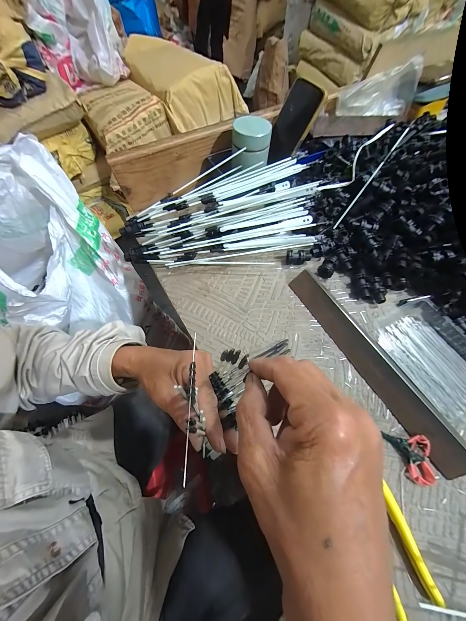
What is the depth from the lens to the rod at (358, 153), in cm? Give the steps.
Edges: (392, 123), (349, 183)
True span across the line of sight ≈ 14.1 cm
Span in the image = √((392 - 349)² + (183 - 123)²) = 74 px
Focal length ≈ 230 px
Distance = focal length · true span / span in the image = 230 · 14.1 / 74 = 43.8 cm
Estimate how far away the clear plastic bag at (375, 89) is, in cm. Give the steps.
Edges: (335, 115), (421, 75)
True span across the line of sight ≈ 19.5 cm
Span in the image = √((421 - 335)² + (115 - 75)²) = 95 px
Distance = focal length · true span / span in the image = 230 · 19.5 / 95 = 47.2 cm
